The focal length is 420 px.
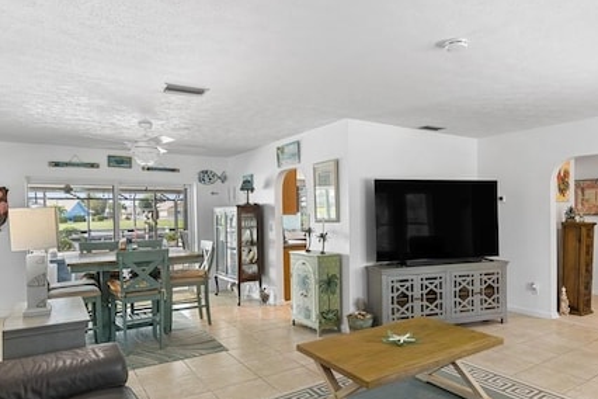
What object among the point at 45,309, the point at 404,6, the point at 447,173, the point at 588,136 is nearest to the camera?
the point at 404,6

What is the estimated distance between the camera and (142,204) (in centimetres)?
725

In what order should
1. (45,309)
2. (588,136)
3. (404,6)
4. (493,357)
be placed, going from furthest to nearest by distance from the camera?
(588,136) > (493,357) > (45,309) > (404,6)

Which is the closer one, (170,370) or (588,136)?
(170,370)

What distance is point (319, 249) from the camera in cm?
526

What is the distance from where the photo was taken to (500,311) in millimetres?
4686

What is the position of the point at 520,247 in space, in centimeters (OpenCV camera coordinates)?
(284, 62, 509)

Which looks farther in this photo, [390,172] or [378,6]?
[390,172]

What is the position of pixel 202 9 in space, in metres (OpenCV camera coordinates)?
(-0.45, -0.92, 2.12)

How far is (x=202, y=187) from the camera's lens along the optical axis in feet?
24.8

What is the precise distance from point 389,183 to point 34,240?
10.7 ft

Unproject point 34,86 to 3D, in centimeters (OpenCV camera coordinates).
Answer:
(-202, -86, 347)

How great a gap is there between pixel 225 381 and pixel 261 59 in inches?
97.0

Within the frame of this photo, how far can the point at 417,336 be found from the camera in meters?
2.81

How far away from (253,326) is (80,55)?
337cm

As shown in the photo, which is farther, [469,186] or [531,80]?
[469,186]

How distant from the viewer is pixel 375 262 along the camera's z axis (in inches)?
187

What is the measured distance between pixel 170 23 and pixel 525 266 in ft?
15.7

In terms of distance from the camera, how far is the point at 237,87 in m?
3.45

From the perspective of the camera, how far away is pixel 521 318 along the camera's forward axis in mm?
4837

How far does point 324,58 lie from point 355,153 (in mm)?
1970

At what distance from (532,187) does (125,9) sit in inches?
186

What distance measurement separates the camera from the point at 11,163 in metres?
6.19
